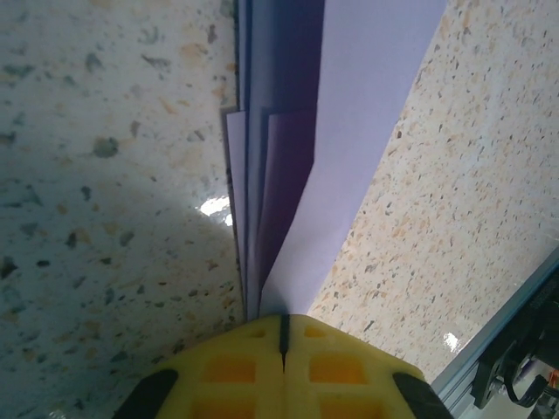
Q: Measure the sideways offset of the paper plane near <345, 131> from the jaws. Measure in centimeters. Use a full sentence.
A: Compared with the fingertips, the paper plane near <345, 131> sits off to the side by 1.4 cm to the right.
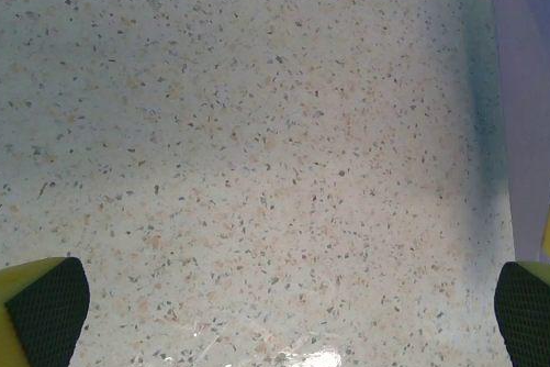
Q: Measure the sideways offset of the paper plane near <531, 136> from the jaws. Measure in centimeters. Use a full sentence.
A: Compared with the fingertips, the paper plane near <531, 136> sits off to the side by 14.0 cm to the right.
